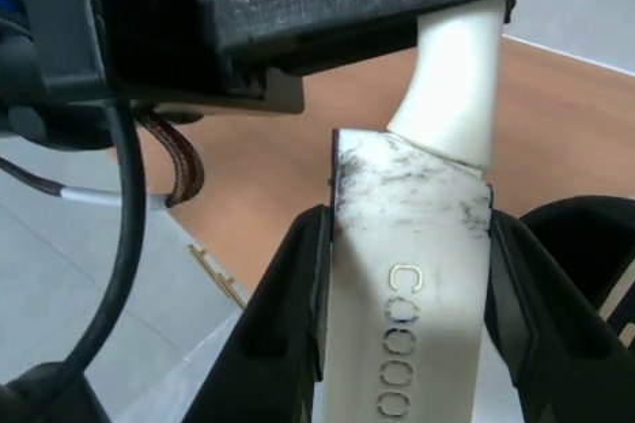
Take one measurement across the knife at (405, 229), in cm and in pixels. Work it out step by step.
Physical size ≈ 4.3 cm
Endpoints: (333, 225), (488, 235)
Apparent size = √((488 - 333)² + (235 - 225)²) = 155 px
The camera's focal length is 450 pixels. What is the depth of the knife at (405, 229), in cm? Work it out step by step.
Distance = focal length × physical size / apparent size = 450 × 4.3 / 155 = 12.5 cm
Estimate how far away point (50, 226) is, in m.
0.905
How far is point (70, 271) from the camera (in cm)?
97.4
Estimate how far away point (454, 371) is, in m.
0.122
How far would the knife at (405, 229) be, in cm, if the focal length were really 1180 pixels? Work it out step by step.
Distance = focal length × physical size / apparent size = 1180 × 4.3 / 155 = 32.7 cm
